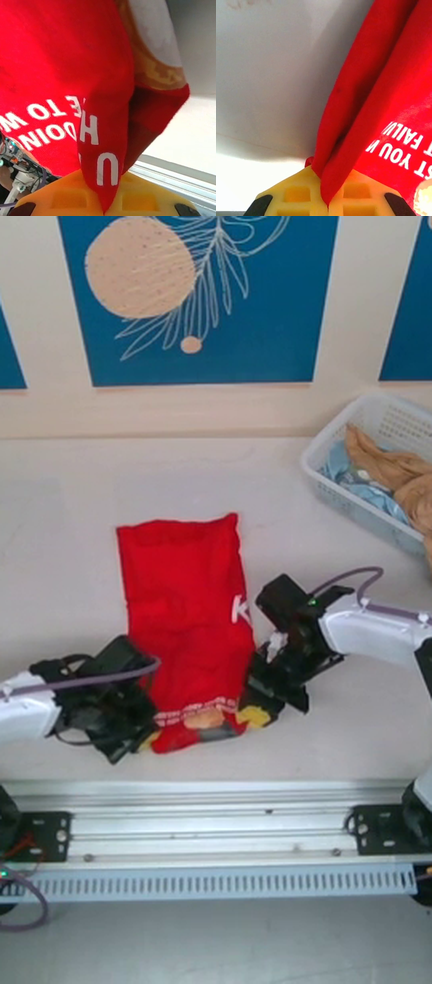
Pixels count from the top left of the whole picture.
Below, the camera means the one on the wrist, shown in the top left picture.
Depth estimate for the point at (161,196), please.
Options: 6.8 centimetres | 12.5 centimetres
6.8 centimetres

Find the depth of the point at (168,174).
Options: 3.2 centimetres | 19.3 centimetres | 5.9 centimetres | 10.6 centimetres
19.3 centimetres

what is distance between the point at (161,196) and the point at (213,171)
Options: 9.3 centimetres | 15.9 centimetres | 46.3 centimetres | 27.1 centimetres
9.3 centimetres

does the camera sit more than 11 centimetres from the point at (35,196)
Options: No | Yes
No

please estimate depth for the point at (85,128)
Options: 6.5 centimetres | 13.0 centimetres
6.5 centimetres

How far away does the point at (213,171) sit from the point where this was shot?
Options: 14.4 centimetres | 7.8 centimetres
14.4 centimetres

